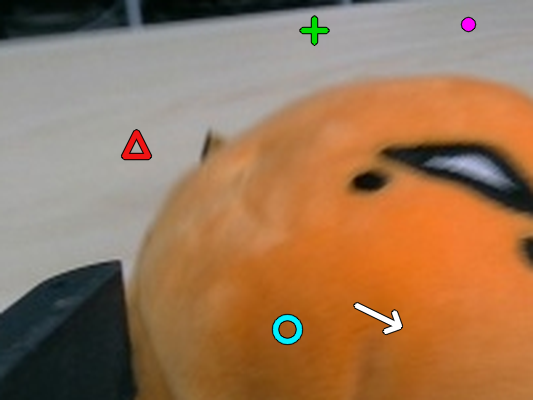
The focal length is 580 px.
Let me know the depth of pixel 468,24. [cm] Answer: Approximately 43 cm.
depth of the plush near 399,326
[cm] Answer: 7 cm.
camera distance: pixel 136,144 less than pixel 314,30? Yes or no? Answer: Yes
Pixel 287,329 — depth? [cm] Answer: About 8 cm from the camera.
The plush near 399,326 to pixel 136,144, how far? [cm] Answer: The distance is about 24 cm.
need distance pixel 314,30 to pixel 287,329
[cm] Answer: It comes to 37 cm.
